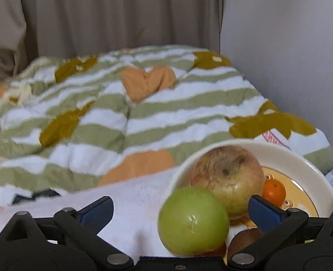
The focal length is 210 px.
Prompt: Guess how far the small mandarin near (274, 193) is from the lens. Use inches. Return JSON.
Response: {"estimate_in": 7.6}

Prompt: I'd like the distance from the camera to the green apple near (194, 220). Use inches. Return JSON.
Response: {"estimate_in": 5.4}

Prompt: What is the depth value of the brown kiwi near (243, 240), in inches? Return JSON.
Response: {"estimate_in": 6.0}

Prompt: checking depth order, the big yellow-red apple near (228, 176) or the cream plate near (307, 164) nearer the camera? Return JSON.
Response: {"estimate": "big yellow-red apple"}

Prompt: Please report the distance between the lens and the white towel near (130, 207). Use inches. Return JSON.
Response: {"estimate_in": 8.8}

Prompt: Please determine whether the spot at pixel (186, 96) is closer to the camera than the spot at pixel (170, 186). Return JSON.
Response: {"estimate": false}

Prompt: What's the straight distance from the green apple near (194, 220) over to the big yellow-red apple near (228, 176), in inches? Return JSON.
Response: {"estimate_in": 2.2}

